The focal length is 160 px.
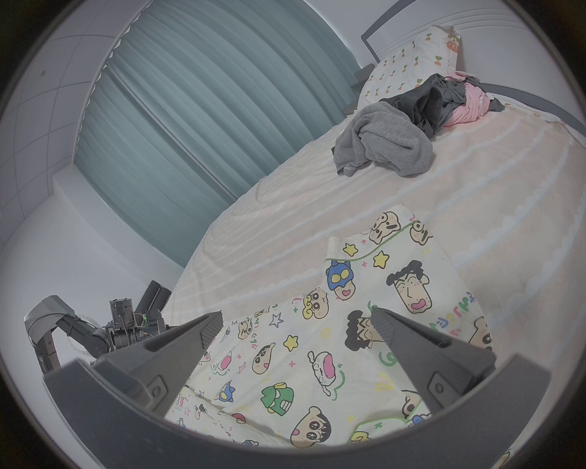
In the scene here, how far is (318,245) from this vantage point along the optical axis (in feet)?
0.96

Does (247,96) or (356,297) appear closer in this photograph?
(356,297)

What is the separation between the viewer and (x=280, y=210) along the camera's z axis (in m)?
0.52

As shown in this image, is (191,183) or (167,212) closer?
(191,183)

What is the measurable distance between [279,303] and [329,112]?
1.53 m

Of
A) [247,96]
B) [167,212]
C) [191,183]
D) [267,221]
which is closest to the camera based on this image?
[267,221]

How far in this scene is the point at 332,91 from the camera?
105.3 centimetres

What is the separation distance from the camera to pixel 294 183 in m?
0.60

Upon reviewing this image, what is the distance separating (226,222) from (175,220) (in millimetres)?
1204

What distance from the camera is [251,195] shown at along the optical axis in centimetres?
101.4

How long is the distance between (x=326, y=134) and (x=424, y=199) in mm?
971

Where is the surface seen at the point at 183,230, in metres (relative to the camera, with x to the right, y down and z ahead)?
(-1.392, -0.057, 1.776)

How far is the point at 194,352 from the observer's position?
0.06 m

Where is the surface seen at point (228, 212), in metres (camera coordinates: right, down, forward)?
(-0.526, -0.179, 1.232)

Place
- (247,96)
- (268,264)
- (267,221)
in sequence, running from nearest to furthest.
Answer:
(268,264) < (267,221) < (247,96)

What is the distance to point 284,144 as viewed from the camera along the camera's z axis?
1281 millimetres

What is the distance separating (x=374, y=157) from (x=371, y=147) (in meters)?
0.03

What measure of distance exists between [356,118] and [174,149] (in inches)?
66.20

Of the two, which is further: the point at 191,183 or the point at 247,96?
the point at 191,183

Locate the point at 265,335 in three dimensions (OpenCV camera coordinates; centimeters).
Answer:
(-4.4, 16.1, 22.6)

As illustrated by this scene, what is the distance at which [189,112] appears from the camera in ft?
3.39

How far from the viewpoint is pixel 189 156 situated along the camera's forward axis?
127.3cm

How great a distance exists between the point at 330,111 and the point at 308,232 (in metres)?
1.38
